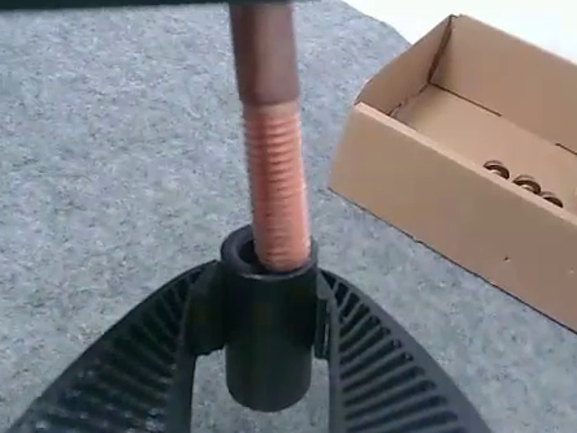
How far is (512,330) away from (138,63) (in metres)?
0.311

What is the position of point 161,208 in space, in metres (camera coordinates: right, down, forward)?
(-0.073, -0.005, 0.338)

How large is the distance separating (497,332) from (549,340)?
0.031 metres

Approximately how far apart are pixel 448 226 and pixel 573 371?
101 mm

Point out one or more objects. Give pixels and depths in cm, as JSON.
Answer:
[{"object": "sleeve", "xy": [267, 358], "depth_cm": 12.6}]

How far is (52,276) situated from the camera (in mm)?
294

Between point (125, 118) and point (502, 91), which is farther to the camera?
point (502, 91)

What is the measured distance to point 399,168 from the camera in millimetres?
339

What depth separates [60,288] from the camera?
29.1cm

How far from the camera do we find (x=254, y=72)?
0.101 metres

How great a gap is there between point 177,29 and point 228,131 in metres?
0.131

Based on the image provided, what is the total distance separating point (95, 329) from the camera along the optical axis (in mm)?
280

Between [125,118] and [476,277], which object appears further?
[125,118]

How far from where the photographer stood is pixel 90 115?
37.9 centimetres

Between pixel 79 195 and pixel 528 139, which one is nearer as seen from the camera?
pixel 79 195

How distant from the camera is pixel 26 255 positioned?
30.0 cm

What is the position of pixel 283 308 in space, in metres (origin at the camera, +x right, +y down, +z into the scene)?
(-0.001, 0.018, 0.119)

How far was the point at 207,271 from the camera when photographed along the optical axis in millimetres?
127
